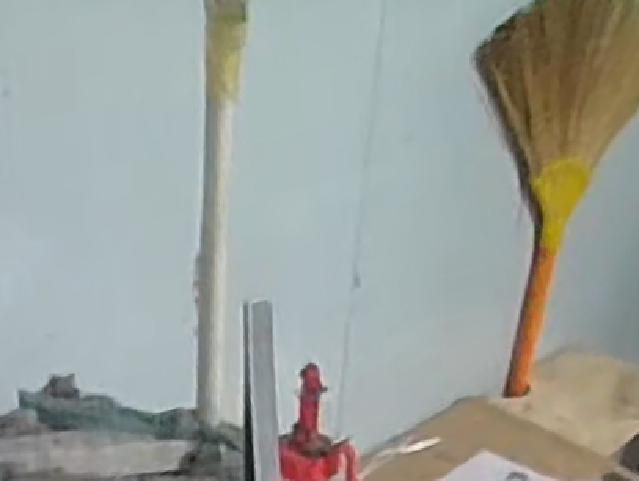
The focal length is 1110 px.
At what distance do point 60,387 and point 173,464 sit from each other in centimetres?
9.1

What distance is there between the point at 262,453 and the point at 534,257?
3.628 feet

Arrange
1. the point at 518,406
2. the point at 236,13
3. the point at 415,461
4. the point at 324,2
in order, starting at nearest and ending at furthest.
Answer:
the point at 236,13 < the point at 324,2 < the point at 415,461 < the point at 518,406

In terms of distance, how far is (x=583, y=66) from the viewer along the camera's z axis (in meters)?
1.271

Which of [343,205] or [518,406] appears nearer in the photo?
[343,205]

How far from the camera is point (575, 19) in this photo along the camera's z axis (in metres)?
1.226

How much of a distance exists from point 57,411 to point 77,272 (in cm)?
17.1

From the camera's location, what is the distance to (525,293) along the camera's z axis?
1.390 metres

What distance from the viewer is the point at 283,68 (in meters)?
1.088

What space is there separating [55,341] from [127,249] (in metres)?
0.091

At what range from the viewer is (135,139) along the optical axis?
0.831m

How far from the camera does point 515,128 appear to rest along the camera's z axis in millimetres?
1252

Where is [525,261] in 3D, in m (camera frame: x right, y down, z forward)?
(0.253, 0.026, 1.358)

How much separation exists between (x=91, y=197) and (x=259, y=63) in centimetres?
31.0

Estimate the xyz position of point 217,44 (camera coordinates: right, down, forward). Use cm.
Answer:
(-5.5, -10.5, 60.6)

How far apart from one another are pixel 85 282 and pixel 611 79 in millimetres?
736

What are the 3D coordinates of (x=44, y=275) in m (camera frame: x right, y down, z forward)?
(-0.208, 0.027, 0.846)

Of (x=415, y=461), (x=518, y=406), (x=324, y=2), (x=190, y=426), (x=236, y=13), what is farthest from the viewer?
(x=518, y=406)

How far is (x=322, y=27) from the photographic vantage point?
106.3 centimetres

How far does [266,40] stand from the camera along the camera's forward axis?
3.557 ft

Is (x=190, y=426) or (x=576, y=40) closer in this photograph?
(x=190, y=426)

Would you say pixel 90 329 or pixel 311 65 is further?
pixel 311 65

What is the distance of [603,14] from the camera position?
4.105ft
